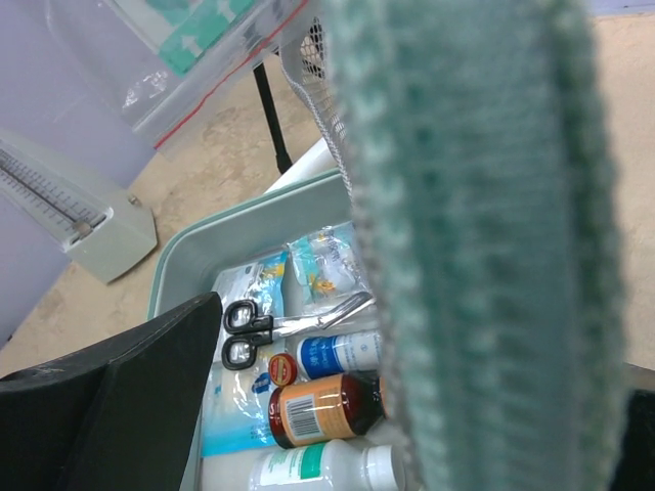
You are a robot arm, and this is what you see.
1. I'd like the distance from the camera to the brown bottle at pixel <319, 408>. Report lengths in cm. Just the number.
27.3
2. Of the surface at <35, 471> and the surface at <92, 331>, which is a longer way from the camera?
surface at <92, 331>
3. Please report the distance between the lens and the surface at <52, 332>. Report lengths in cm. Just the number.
52.8
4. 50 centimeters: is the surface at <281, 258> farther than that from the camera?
no
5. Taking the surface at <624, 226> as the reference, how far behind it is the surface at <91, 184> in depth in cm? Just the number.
18.2
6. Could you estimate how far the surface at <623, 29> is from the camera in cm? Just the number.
39.7
